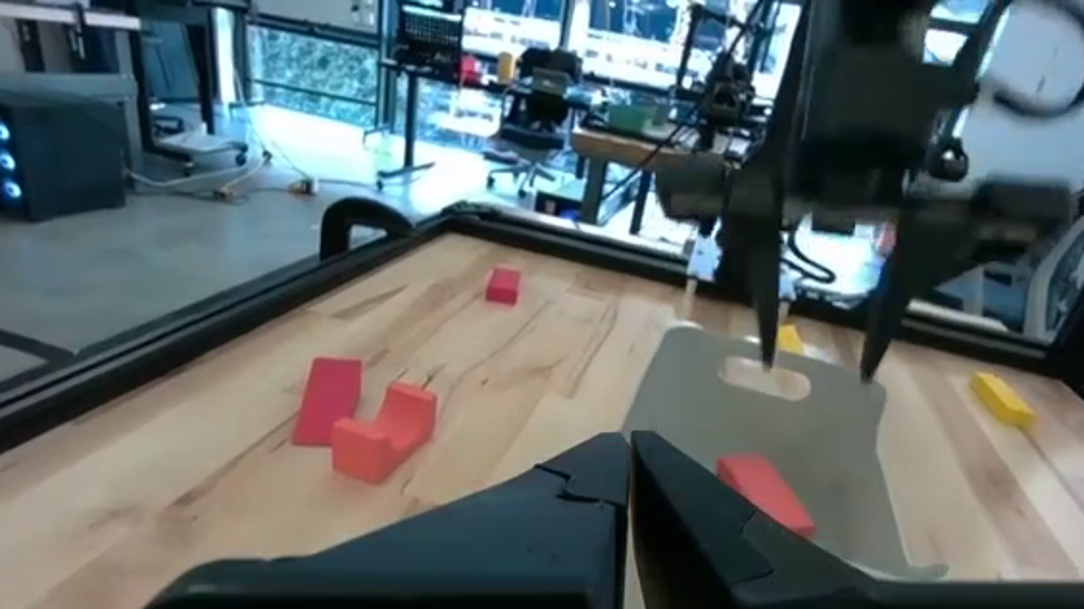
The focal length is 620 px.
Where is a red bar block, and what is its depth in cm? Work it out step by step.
Location: (373, 444)
Edges: (339, 471), (424, 390)
Apparent span = sqrt((424 - 339)^2 + (471 - 390)^2) = 117 px
Actual span: about 6.7 cm
Depth = focal length * actual span / apparent span = 620 * 6.7 / 117 = 35.5 cm
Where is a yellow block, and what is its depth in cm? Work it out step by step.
Location: (1000, 400)
Edges: (975, 375), (1027, 426)
Apparent span = sqrt((1027 - 975)^2 + (426 - 375)^2) = 73 px
Actual span: about 7.0 cm
Depth = focal length * actual span / apparent span = 620 * 7.0 / 73 = 59.5 cm
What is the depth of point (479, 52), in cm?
403.7
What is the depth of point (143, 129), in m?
3.525
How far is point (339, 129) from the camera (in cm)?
500.5
